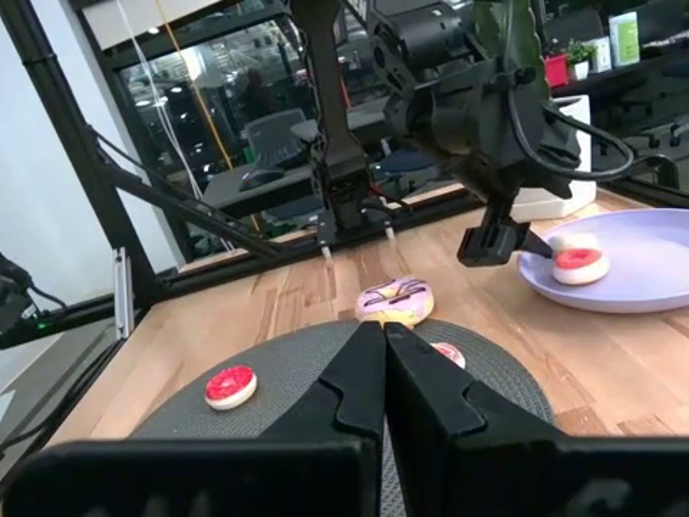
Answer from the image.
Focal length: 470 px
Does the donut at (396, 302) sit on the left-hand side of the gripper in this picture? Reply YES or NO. NO.
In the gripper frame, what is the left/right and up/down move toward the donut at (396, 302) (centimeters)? Move 4cm right and 15cm down.
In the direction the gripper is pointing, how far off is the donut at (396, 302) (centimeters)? 33cm along the approach axis.
